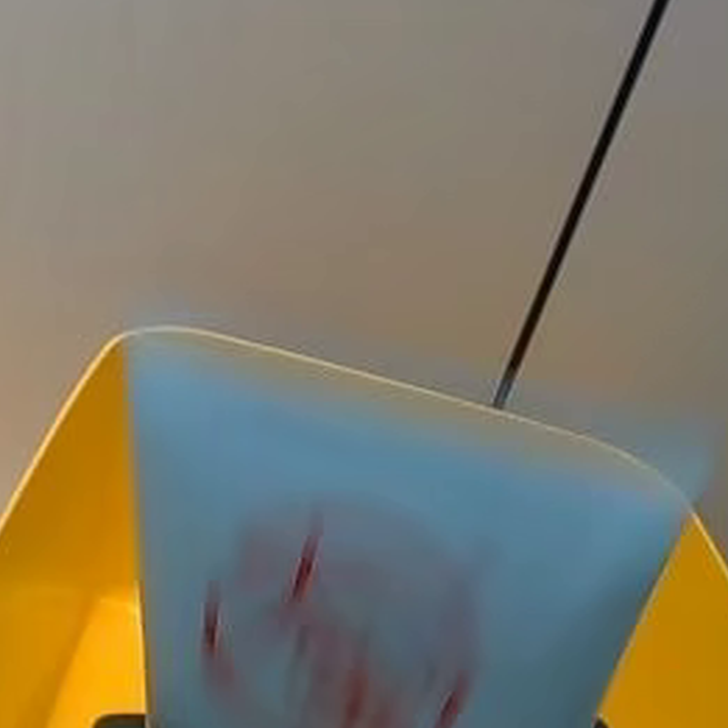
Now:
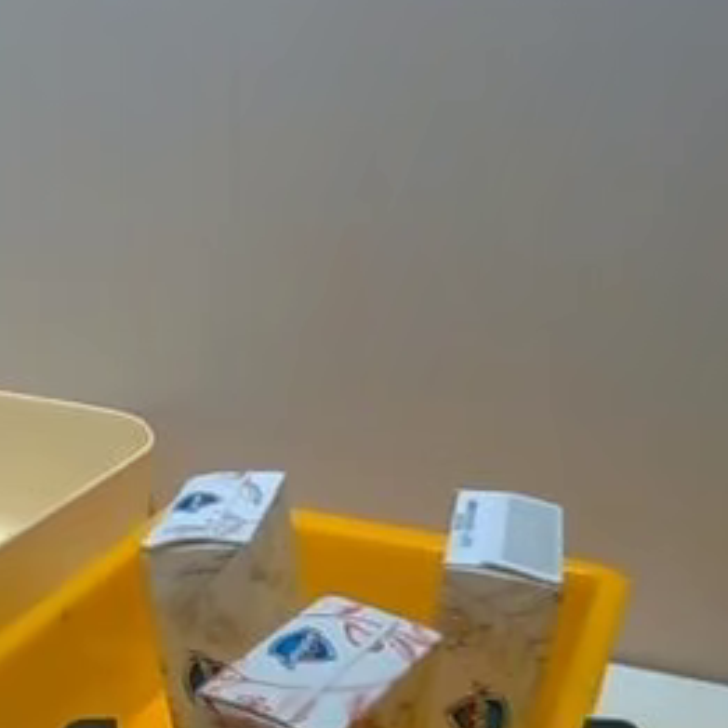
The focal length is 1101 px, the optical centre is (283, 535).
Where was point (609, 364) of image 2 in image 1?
out of view
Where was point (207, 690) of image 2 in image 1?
out of view
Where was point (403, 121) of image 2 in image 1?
out of view
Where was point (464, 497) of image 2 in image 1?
out of view
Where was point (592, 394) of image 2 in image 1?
out of view
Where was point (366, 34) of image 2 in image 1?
out of view
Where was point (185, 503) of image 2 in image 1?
out of view
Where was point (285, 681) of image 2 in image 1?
out of view
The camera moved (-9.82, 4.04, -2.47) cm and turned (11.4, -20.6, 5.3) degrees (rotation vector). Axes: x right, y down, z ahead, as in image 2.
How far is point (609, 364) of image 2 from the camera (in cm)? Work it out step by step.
Match in image 1: out of view, so can't triangulate
Depth by eye ~ 43.2 cm
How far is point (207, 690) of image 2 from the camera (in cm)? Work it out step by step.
Match in image 1: out of view, so can't triangulate
Depth by eye ~ 25.0 cm
